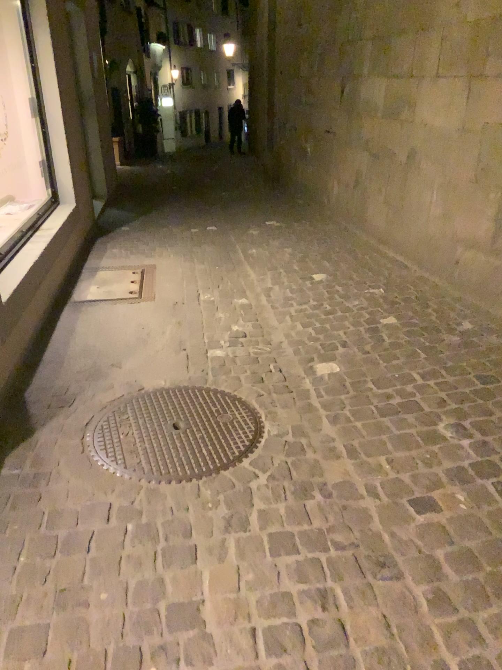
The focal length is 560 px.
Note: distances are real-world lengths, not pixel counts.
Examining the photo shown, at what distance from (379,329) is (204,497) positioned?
5.29 ft

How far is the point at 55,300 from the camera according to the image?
11.4 feet

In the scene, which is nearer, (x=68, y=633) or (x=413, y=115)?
(x=68, y=633)

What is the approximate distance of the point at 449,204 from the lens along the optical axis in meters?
3.61

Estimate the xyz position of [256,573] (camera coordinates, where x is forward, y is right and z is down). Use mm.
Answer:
(1637, 19, 723)

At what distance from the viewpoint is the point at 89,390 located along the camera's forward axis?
8.61 feet

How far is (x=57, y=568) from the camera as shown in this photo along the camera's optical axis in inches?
65.2

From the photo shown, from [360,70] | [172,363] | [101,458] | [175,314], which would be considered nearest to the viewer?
[101,458]

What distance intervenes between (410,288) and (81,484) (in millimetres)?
2545

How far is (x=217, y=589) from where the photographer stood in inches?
62.5

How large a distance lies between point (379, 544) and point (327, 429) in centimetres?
63

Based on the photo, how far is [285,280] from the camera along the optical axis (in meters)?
4.01

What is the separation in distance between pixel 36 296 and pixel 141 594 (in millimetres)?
1973

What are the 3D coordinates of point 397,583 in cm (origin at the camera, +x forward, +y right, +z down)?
(160, 42, 73)

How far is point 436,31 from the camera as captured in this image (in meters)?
3.65

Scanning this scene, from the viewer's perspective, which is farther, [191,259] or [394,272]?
[191,259]

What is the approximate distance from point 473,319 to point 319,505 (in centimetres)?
177

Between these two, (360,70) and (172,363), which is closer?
(172,363)

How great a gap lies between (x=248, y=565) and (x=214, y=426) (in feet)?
2.45

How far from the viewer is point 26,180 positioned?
3.81m

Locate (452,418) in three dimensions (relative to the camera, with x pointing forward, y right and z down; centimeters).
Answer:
(229, 83, 37)

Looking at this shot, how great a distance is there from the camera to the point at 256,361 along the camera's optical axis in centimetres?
288

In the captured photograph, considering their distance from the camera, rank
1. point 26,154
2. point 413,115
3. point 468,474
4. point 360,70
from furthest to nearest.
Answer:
1. point 360,70
2. point 413,115
3. point 26,154
4. point 468,474
